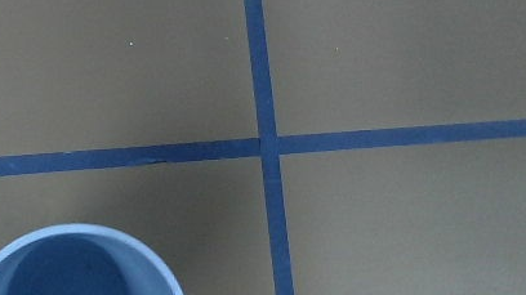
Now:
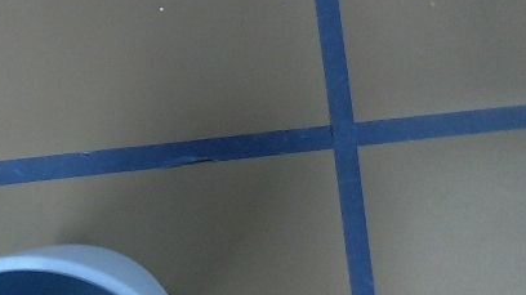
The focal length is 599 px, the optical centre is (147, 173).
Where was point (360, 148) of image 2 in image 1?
[281, 156]
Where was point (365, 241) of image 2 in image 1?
[285, 229]
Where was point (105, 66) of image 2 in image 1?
[85, 85]
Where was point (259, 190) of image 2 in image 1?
[203, 186]
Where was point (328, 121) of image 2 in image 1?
[257, 134]
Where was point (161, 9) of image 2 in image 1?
[130, 44]
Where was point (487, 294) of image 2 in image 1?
[379, 273]
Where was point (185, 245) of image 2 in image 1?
[144, 228]
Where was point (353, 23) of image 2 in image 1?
[277, 61]
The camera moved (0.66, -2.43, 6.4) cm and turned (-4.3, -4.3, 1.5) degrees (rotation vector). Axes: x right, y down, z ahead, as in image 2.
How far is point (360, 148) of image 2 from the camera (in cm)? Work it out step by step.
Same point in image 1: (281, 156)
Lens distortion: small
Corrected for the turn = (281, 156) rotated by (4.3, 4.3, -1.5) degrees = (329, 106)
Shift in y = 106 - 148 = -42 px
Pixels from centre = 106 - 173 = -67 px
Depth = (focal length × move down - pixels from centre × move ahead) / shift = (599 × (-2.43) - (-67) × 6.4) / (-42) = (-1455.57 - (-428.8)) / (-42) = -1026.77 / (-42) = 24.4 cm
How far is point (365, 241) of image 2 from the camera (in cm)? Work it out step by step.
Same point in image 1: (285, 229)
Lens distortion: small
Corrected for the turn = (285, 229) rotated by (4.3, 4.3, -1.5) degrees = (333, 180)
Shift in y = 180 - 241 = -61 px
Pixels from centre = 180 - 173 = 7 px
Depth = (focal length × move down - pixels from centre × move ahead) / shift = (599 × (-2.43) - 7 × 6.4) / (-61) = (-1455.57 - 44.8) / (-61) = -1500.37 / (-61) = 24.6 cm
